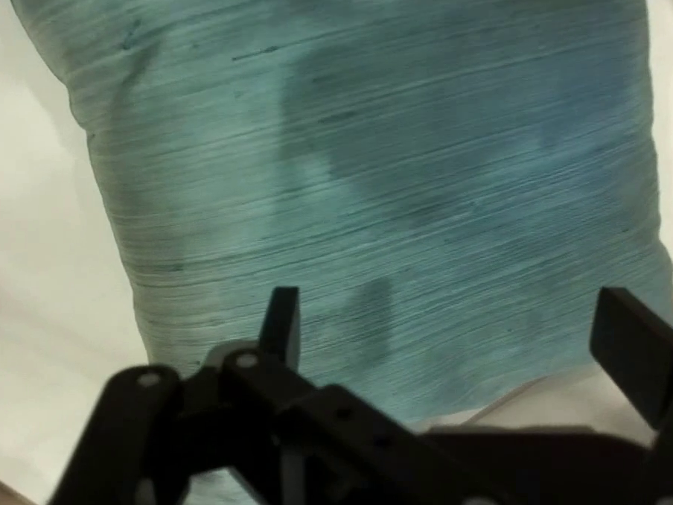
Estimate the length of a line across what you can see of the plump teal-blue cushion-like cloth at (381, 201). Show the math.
True span: about 31.1 cm
Endpoints: (104, 201), (657, 201)
Span in pixels = 657 - 104 = 553 px
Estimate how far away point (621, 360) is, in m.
0.144
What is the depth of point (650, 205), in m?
0.325
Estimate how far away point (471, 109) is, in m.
0.256
